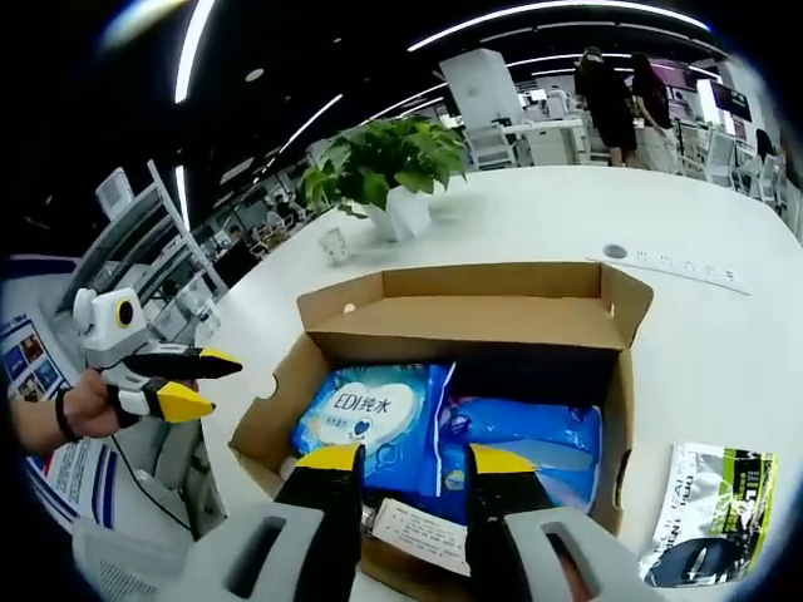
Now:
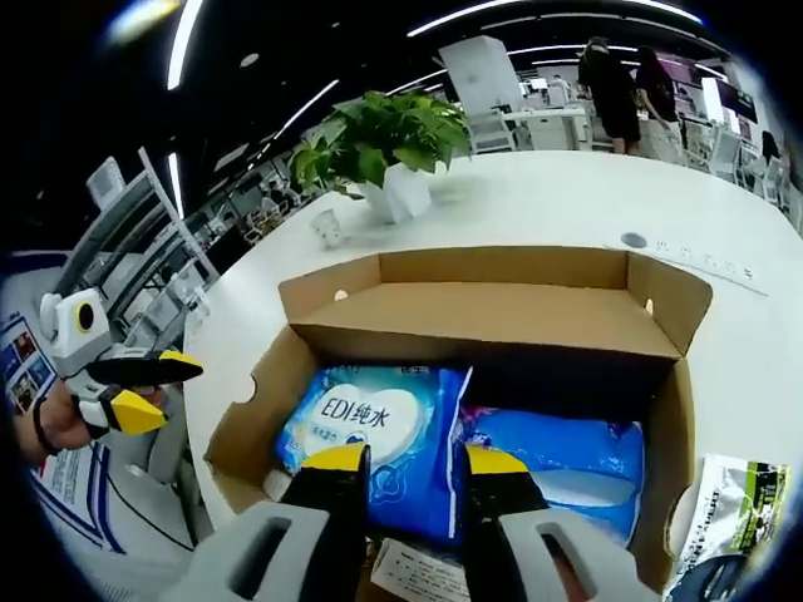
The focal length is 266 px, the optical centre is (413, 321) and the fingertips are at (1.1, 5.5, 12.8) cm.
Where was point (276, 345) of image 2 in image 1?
[295, 349]
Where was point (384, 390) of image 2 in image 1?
[386, 385]
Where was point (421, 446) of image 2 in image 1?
[415, 426]
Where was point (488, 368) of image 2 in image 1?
[469, 362]
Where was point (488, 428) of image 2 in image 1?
[470, 411]
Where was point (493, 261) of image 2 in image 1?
[482, 276]
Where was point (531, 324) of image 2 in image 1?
[505, 327]
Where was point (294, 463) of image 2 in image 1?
[308, 450]
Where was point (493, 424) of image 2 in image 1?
[474, 409]
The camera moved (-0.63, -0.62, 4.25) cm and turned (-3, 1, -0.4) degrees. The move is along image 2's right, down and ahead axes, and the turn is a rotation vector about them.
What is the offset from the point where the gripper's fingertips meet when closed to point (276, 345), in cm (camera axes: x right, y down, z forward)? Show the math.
Match in image 1: (295, 349)
Lens distortion: too large to triangulate
Estimated depth ≈ 21.8 cm
Right of the camera ≈ -12.4 cm
Down from the camera ≈ 2.1 cm
Offset = (right, down, depth) - fingertips = (-12.4, 2.1, 21.8) - (1.1, 5.5, 12.8) = (-13.5, -3.4, 9.0) cm
Is that point where the fingertips would close? no
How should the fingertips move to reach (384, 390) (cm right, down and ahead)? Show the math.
Match in image 1: (386, 385)
Lens distortion: small
Corrected for the turn = (386, 385) rotated by (3, -1, 0.4) degrees = (381, 370)
Parallax in y = 370 - 390 = -20 px
Pixels from centre = 370 - 321 = 49 px
Depth = (focal length * move down - pixels from centre * move ahead) / parallax = (266 * (-0.62) - 49 * 4.25) / (-20) = (-164.92 - 208.25) / (-20) = -373.17 / (-20) = 18.7 cm
Right of the camera ≈ -2.1 cm
Down from the camera ≈ 5.0 cm
Offset = (right, down, depth) - fingertips = (-2.1, 5.0, 18.7) - (1.1, 5.5, 12.8) = (-3.2, -0.5, 5.9) cm
Is that point where the fingertips would close? no
